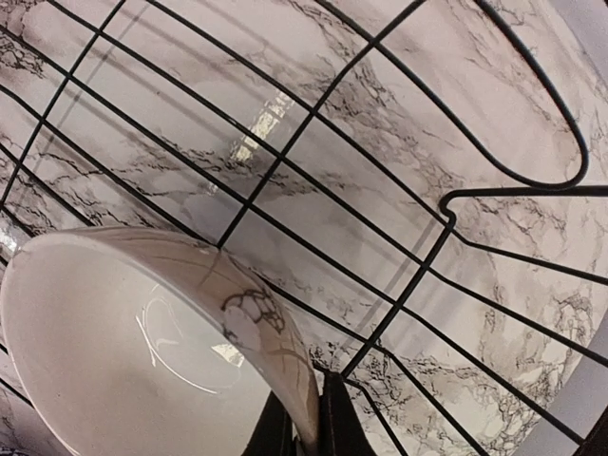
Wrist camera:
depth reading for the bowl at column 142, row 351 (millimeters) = 123
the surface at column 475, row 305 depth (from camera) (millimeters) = 210
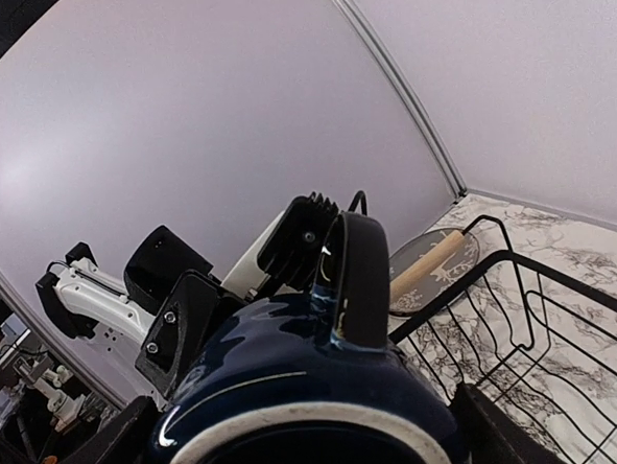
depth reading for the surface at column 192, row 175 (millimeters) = 716
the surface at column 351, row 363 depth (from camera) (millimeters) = 73
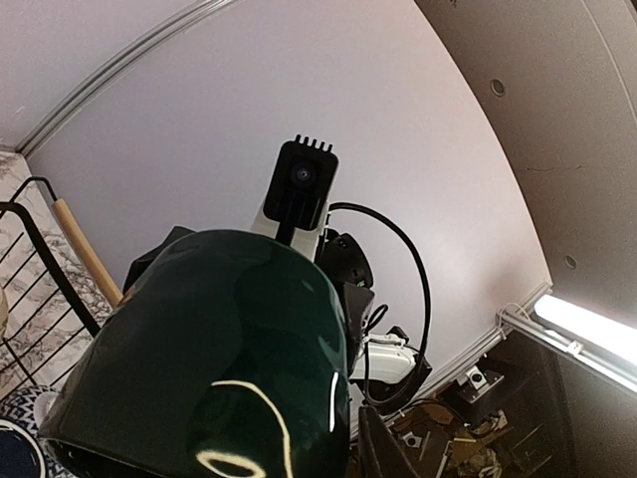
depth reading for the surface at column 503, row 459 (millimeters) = 3088
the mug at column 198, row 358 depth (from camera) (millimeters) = 68
